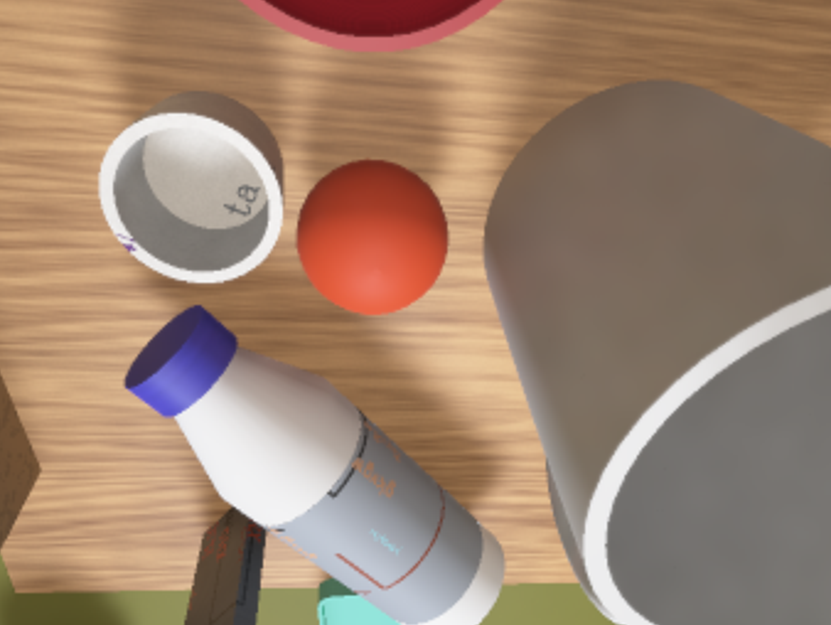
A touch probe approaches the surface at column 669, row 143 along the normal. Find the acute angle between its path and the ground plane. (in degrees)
1

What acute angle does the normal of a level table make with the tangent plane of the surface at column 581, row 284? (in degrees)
1

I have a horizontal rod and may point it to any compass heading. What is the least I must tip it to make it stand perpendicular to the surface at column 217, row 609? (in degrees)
0

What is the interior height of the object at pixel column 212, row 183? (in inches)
1.0

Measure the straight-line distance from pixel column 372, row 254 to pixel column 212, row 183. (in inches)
2.2

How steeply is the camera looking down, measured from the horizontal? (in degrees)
59

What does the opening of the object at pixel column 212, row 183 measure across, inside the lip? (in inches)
1.4

